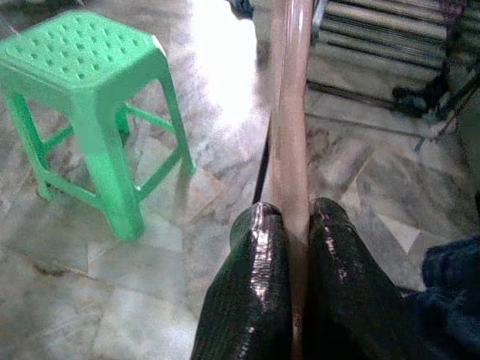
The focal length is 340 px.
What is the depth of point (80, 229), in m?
0.884
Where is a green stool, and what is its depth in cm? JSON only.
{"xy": [80, 63], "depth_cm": 63.5}
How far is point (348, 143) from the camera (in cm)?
122.0
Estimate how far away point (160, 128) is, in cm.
112.9
